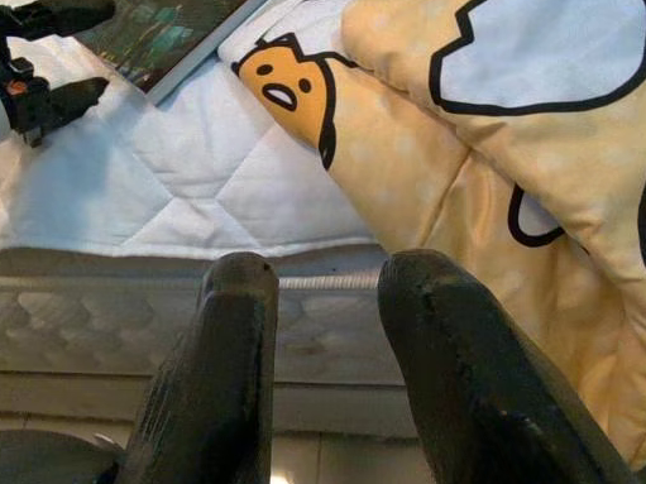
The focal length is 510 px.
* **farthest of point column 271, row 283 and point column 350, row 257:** Point column 350, row 257
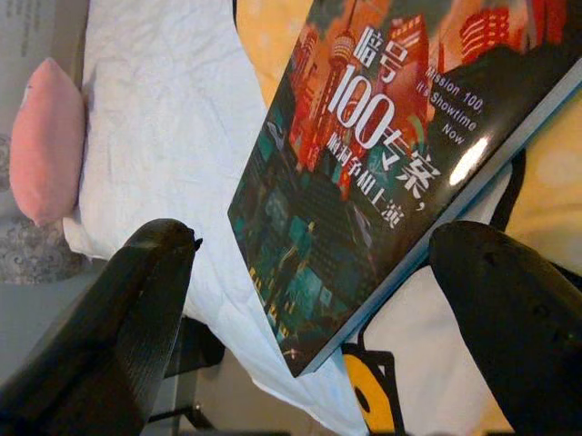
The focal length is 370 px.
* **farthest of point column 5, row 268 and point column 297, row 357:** Point column 5, row 268
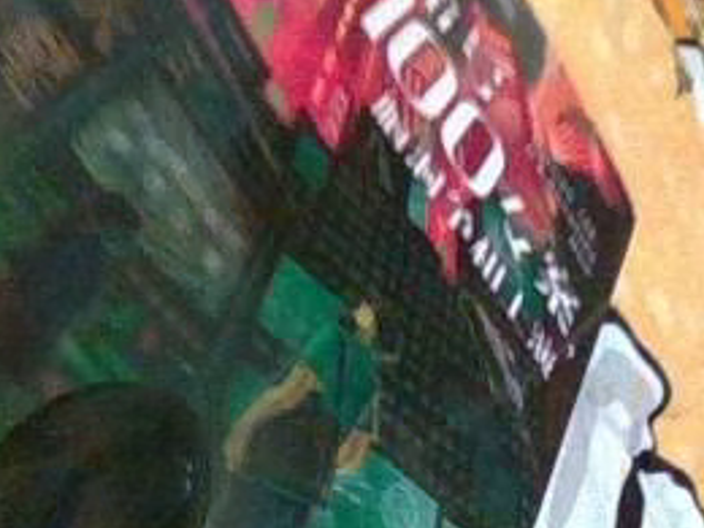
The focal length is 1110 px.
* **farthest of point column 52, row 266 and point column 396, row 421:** Point column 396, row 421
